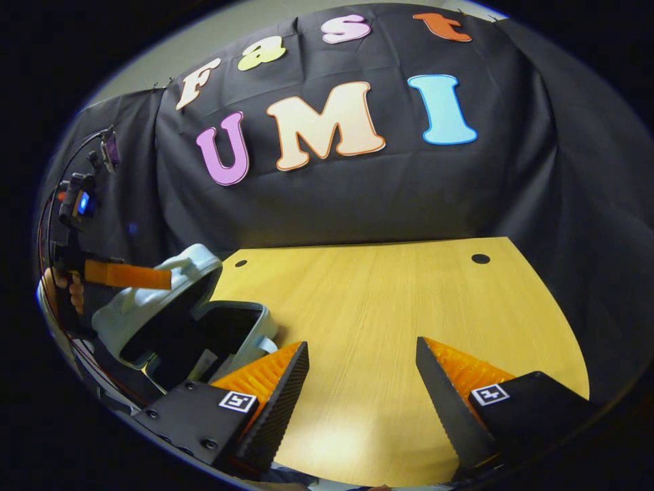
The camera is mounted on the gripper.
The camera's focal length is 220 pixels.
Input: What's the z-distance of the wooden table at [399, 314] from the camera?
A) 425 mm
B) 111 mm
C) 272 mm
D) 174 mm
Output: A)
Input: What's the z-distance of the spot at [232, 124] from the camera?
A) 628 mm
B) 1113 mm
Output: A)
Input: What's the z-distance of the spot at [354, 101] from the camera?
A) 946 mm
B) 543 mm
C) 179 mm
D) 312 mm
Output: B)
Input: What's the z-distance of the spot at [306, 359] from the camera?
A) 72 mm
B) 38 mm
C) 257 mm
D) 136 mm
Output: D)
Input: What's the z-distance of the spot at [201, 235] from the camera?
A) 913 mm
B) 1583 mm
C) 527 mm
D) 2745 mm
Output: A)
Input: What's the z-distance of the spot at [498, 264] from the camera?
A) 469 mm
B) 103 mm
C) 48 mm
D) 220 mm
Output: A)
